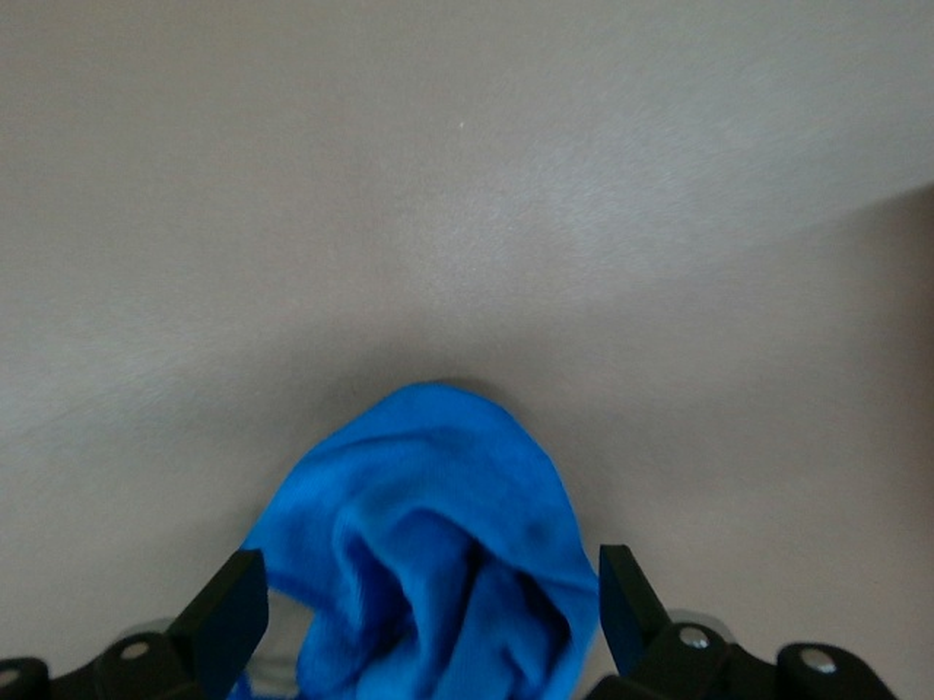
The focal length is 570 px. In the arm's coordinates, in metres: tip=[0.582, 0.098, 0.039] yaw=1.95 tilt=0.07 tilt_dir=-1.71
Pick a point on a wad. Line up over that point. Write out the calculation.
Wad: pixel (431, 547)
Where the gripper would land: (433, 557)
Offset right in the picture ≈ 0.000 m
Offset up in the picture ≈ 0.002 m
Picture right, in the arm's axes = (cos(yaw), sin(yaw)) = (cos(1.95), sin(1.95)) = (-0.370, 0.929)
Picture up, in the arm's axes = (-sin(yaw), cos(yaw)) = (-0.929, -0.370)
Move = offset right * picture right + offset up * picture up = 0.000 * (-0.370, 0.929) + 0.002 * (-0.929, -0.370) = (-0.002, -0.001) m
New position = tip + move = (0.582, 0.098) + (-0.002, -0.001) = (0.580, 0.097) m
Length of the move = sqrt((-0.002)^2 + (-0.001)^2) = 0.002 m
Lined up to begin with (within 0.02 m)? 0.002 < 0.02, so yes
